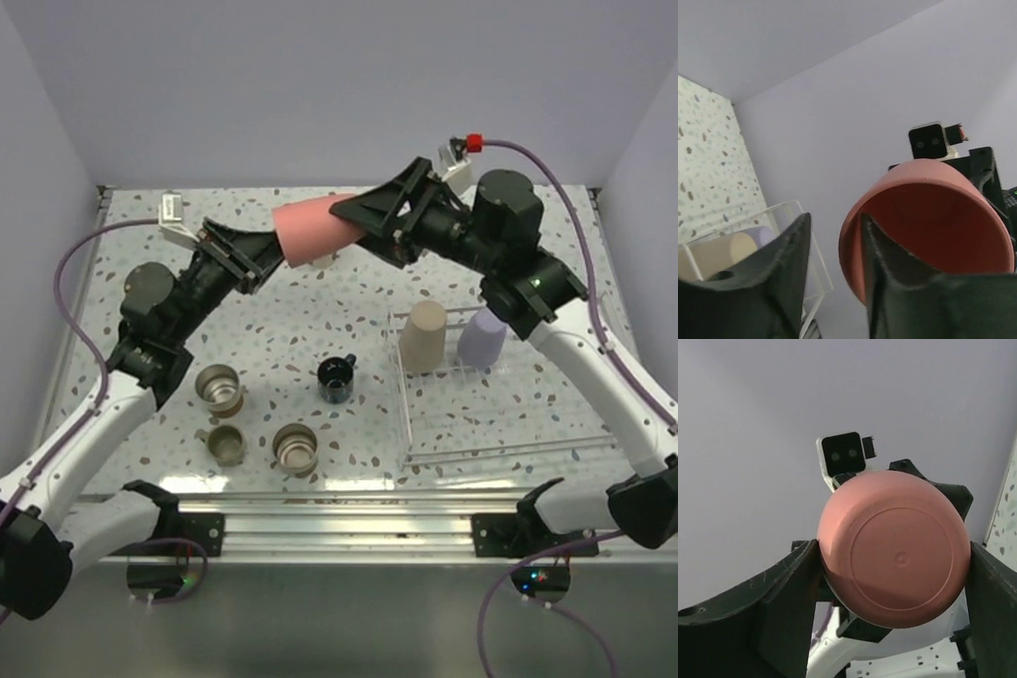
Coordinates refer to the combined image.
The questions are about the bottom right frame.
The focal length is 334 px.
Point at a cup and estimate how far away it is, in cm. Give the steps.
Position in the image: (893, 555)
Edges: (879, 471), (911, 626)
Apparent span = √((911 - 879)² + (626 - 471)²) = 158 px
Real span ≈ 6.2 cm
Depth = focal length · real span / apparent span = 334 · 6.2 / 158 = 13.1 cm
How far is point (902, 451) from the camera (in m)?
0.730
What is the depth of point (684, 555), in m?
0.673
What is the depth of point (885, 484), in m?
0.125
